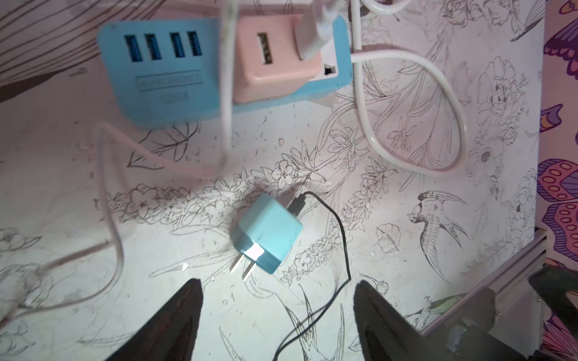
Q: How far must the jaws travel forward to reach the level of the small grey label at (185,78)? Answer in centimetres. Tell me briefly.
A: Estimated 6.6 centimetres.
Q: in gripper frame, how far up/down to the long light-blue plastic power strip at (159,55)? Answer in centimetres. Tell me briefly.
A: The gripper should go 9.3 centimetres up.
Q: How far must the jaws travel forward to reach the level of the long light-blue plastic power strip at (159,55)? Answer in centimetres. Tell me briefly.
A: Estimated 6.6 centimetres.
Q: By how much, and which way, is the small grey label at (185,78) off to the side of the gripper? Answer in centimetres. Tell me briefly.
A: From here, 5.4 centimetres left.
